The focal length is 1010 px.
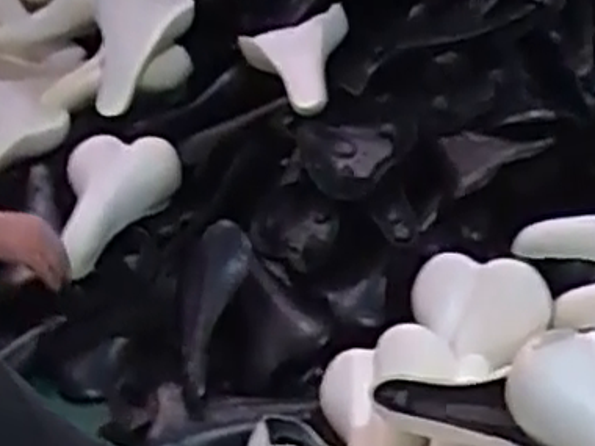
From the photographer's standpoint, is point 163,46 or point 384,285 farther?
point 163,46

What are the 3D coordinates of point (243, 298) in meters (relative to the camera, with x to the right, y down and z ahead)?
(-0.067, 0.093, 1.248)

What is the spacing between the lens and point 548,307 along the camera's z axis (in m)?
1.096

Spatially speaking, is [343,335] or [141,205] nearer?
[343,335]

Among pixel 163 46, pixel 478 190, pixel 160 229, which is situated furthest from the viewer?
pixel 163 46

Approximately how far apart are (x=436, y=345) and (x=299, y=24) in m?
0.541

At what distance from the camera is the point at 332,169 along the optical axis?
126.6 cm

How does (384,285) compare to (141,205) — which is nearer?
(384,285)

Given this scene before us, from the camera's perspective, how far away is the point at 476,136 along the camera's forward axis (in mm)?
1222

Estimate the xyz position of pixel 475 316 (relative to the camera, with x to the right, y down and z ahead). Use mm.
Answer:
(202, 107, 1143)

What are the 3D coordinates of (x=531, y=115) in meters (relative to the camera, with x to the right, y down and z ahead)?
(0.278, -0.128, 1.188)

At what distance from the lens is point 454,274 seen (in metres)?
1.140

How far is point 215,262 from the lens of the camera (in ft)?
4.156

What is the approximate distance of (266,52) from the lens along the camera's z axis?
136.0 centimetres

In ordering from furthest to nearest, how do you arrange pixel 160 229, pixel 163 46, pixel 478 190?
pixel 163 46, pixel 160 229, pixel 478 190

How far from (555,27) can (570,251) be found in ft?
0.992

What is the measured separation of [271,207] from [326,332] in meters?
0.253

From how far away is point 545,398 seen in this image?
0.857 m

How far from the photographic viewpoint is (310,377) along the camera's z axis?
3.919 ft

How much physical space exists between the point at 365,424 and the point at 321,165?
14.20 inches

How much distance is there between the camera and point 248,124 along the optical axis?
4.465 ft

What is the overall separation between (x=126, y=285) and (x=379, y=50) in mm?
455

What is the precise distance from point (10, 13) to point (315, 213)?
2.136 feet
